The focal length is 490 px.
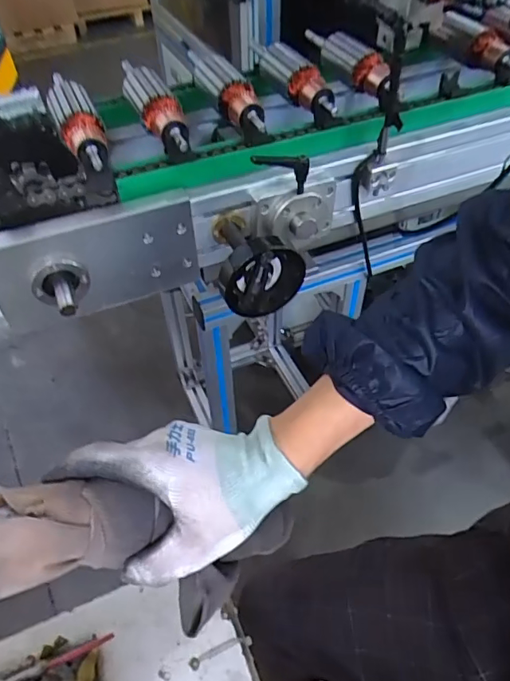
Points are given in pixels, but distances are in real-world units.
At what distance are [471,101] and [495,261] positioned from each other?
0.489 meters

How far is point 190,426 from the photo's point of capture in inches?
14.25

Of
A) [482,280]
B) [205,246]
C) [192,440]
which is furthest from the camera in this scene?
[205,246]

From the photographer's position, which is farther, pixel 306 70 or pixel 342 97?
pixel 342 97

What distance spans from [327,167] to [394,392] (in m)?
0.379

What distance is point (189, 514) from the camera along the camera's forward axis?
0.316 meters

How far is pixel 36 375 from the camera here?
148.3cm

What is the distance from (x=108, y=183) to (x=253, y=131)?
176 mm

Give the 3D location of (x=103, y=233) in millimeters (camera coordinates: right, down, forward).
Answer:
(-161, -114, 523)

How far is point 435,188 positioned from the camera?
0.729 m

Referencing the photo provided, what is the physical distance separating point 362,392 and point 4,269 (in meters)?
0.396

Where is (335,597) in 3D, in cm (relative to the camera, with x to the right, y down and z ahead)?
(9.6, 30.7, 58.8)

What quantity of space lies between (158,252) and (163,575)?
36.5cm

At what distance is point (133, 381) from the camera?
1480 millimetres

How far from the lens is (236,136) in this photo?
2.319 ft

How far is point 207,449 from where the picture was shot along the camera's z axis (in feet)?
1.116

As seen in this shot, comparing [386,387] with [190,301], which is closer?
[386,387]

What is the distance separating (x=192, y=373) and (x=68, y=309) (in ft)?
2.483

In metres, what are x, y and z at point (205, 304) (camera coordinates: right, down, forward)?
(-0.074, -0.054, 0.729)

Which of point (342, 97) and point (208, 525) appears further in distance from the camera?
point (342, 97)

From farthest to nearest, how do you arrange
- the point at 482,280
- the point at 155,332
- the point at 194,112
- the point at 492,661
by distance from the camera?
the point at 155,332 → the point at 194,112 → the point at 492,661 → the point at 482,280

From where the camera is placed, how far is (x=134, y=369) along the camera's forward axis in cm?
149.3

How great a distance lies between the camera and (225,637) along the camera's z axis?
1.579ft
